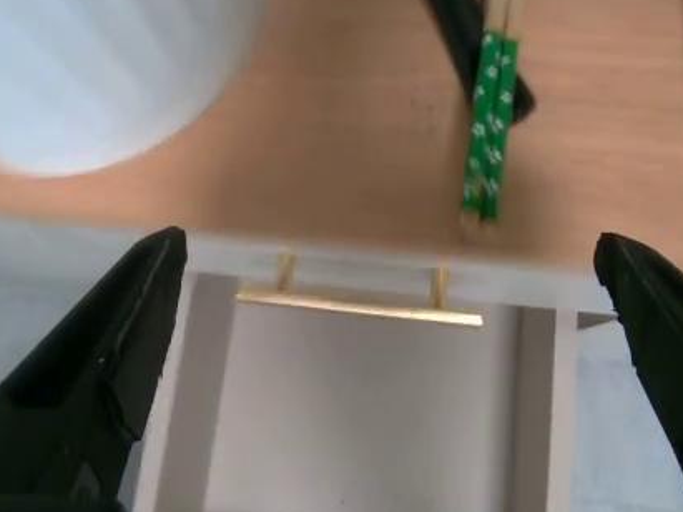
Input: is the spot at pixel <321, 399> behind the spot at pixel <276, 118> depth-wise
Output: yes
Input: Depth of the spot at pixel <241, 396> from the viewer? (Unit: meters)
Output: ~0.614 meters
Input: Any idea how far the spot at pixel <514, 439> is from the spot at pixel <333, 492>? (Unit: meters)
Output: ~0.201 meters
Input: Guess how far the spot at pixel <127, 193> is from the lens. (Unit: meters)
Output: ~0.246 meters
